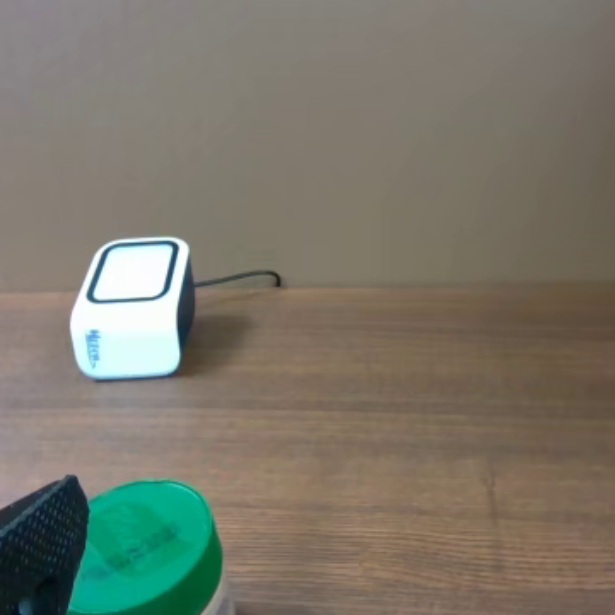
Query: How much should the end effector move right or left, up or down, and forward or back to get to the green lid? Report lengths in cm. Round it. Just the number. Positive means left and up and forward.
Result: (8, -10, 7)
